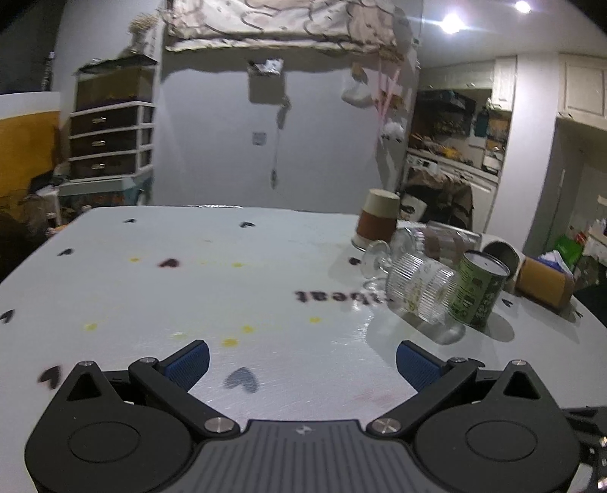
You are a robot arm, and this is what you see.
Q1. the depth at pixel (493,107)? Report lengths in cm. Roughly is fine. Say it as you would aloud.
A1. one hundred fifty-five centimetres

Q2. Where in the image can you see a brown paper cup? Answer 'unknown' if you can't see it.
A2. (377,220)

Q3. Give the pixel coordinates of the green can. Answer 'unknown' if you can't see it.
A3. (478,290)

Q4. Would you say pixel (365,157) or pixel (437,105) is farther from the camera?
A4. pixel (437,105)

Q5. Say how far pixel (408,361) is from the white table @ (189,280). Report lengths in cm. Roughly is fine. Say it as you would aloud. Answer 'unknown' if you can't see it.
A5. thirty centimetres

